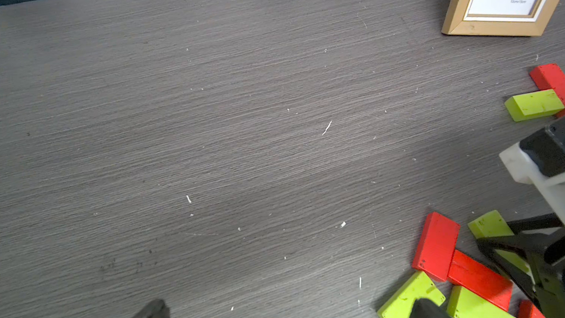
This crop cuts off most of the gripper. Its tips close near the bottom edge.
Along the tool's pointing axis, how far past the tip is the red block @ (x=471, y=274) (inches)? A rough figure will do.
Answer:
5 in
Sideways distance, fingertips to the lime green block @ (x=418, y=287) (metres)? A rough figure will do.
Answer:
right by 0.13 m
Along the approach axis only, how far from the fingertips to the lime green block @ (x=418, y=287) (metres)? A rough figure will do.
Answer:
0.11 m
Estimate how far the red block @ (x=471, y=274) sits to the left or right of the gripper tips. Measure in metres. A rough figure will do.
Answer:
right by 0.18 m
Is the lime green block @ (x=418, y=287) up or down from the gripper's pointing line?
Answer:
down
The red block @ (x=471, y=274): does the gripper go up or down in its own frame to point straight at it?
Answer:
down
